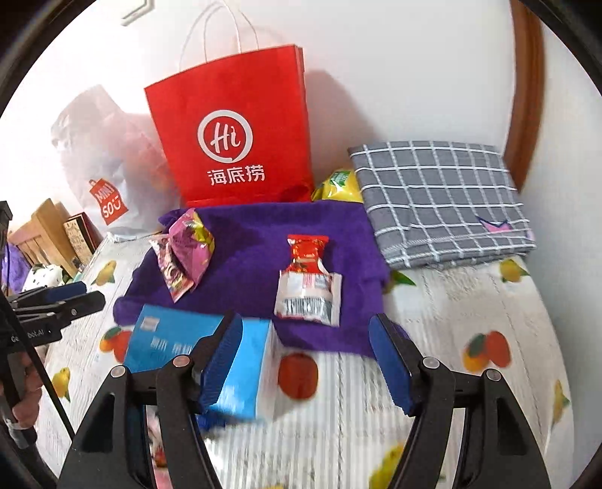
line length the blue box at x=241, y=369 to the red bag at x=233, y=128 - 11.3 in
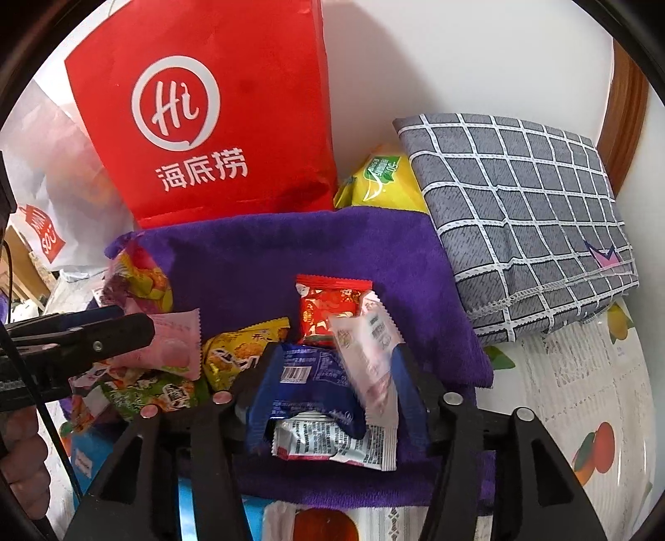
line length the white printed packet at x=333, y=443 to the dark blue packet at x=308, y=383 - 1.5 in
